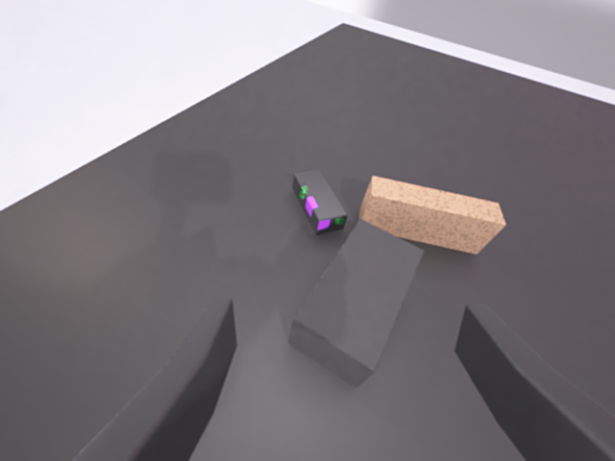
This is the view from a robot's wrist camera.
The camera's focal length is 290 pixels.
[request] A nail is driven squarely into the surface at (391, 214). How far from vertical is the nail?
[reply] 90°
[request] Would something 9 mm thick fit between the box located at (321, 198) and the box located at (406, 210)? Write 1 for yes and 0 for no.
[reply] 1
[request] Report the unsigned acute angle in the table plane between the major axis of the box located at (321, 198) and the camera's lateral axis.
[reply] 69°
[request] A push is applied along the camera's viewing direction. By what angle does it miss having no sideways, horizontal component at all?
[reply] 40°
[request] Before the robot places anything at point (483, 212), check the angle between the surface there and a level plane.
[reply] 0°
